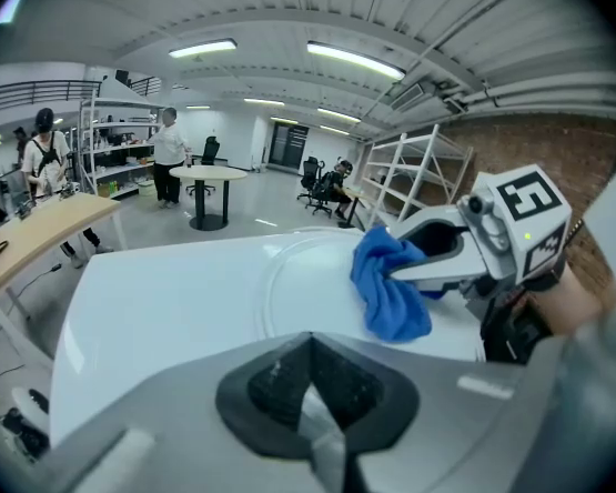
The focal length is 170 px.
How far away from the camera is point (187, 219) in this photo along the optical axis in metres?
2.158

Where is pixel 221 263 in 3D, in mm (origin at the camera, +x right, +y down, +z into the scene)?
(-87, 17, 154)

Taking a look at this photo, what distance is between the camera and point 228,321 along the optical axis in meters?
0.118

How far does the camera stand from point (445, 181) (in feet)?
5.349

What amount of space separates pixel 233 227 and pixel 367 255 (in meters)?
2.443

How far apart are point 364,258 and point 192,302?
164 millimetres

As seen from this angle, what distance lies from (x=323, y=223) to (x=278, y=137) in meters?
4.257

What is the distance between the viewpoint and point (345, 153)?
17.558 feet

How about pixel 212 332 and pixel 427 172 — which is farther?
pixel 427 172

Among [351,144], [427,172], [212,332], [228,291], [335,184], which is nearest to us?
[212,332]

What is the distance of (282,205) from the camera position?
344.3cm

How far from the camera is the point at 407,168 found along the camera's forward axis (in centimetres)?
202.4

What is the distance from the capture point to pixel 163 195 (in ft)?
7.465

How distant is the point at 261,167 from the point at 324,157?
7.607ft

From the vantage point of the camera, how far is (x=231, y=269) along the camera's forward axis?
0.499ft

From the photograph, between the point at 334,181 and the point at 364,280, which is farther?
the point at 334,181

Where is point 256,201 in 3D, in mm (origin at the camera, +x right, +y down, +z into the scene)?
(-1074, -958, 3352)

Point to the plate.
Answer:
[275, 285]
